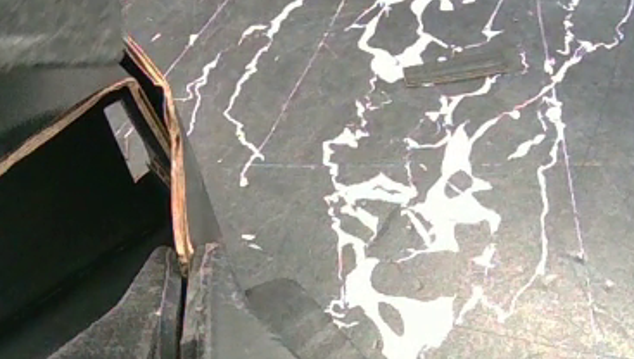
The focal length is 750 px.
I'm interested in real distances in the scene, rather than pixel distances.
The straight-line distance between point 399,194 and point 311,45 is 60 millimetres.
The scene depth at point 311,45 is 237 millimetres.
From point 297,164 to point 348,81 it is 33 millimetres.
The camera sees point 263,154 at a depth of 215 millimetres.
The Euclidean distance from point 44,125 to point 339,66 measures 121 millimetres.
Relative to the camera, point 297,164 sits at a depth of 212 millimetres.
